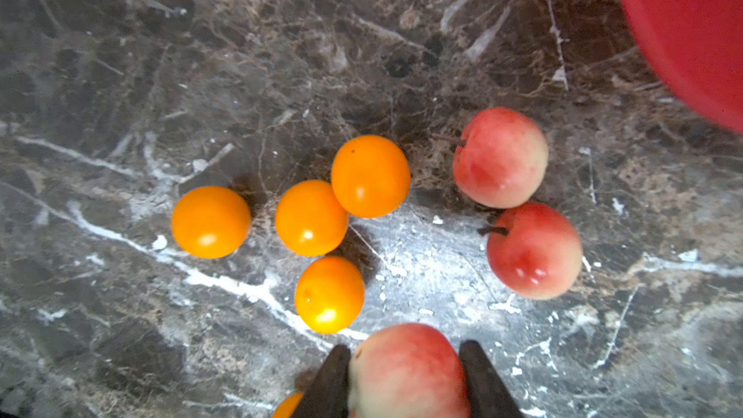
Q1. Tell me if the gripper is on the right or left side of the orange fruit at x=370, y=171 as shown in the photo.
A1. right

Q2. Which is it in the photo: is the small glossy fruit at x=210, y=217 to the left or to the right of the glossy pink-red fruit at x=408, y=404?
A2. left

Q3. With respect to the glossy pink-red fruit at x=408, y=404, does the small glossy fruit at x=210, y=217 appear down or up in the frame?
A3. up

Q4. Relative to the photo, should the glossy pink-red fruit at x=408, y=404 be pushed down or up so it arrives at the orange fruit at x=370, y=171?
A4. up

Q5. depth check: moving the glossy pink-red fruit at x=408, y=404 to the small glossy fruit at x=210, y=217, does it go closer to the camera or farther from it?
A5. farther

